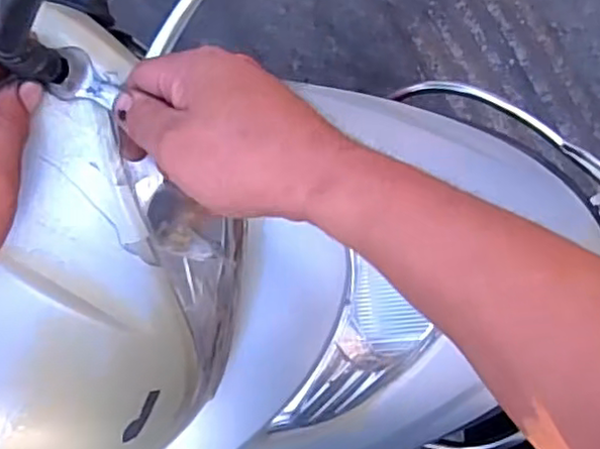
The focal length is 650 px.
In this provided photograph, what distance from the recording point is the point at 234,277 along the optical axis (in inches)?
18.59

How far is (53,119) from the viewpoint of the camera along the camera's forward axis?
1.244ft

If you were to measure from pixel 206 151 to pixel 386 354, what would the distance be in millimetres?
374

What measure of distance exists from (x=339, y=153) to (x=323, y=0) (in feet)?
4.070

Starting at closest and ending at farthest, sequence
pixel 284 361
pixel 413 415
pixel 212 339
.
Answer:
pixel 212 339 → pixel 284 361 → pixel 413 415

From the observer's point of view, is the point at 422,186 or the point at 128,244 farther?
the point at 128,244

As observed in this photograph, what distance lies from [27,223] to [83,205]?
0.100 ft

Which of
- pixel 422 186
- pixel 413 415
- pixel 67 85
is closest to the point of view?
pixel 422 186

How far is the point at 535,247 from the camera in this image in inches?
11.54

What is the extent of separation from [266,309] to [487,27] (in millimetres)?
1063

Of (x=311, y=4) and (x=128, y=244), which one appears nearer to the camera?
(x=128, y=244)

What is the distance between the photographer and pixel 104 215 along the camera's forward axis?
397 millimetres

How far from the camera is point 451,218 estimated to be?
29.0cm

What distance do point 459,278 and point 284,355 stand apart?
32.3 cm

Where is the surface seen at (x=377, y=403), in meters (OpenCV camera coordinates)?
(0.077, 0.173, 0.644)

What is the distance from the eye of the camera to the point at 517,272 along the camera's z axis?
0.285 m

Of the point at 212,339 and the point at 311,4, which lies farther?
the point at 311,4

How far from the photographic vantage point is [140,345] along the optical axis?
430mm

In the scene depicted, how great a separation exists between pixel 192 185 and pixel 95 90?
99 mm

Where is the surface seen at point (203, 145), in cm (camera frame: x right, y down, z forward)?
(-4.4, -3.7, 30.5)

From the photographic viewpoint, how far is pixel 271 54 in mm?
1470

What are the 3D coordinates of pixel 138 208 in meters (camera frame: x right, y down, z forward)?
(-0.097, -0.011, 0.406)

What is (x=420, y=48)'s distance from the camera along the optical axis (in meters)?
1.423
